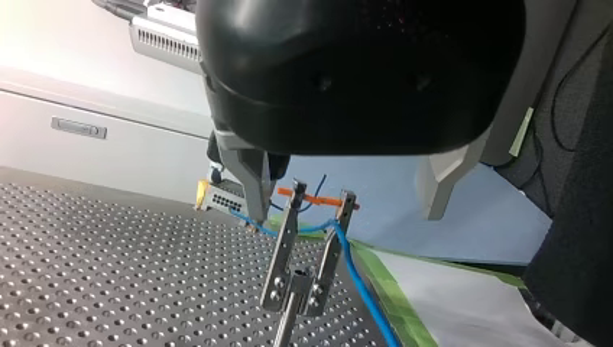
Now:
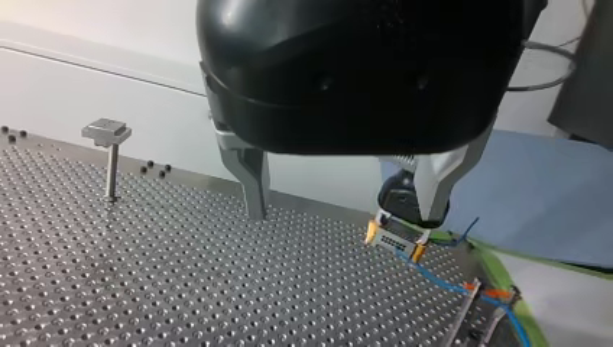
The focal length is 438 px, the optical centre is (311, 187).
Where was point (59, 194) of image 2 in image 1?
out of view
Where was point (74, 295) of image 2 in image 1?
out of view
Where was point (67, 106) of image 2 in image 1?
out of view
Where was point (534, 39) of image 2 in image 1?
hidden
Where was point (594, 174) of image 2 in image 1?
[468, 180]
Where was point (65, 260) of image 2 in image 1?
out of view
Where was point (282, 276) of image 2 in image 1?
[94, 269]
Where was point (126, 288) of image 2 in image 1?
out of view
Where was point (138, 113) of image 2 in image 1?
out of view
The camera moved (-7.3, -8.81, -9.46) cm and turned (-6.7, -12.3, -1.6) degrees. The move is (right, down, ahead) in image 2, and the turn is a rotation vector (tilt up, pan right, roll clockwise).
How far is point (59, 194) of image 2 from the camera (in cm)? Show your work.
Same point in image 1: out of view, so can't triangulate
Estimated depth ≈ 58.5 cm
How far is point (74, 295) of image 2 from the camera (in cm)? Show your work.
Same point in image 1: out of view, so can't triangulate
Estimated depth ≈ 42.4 cm
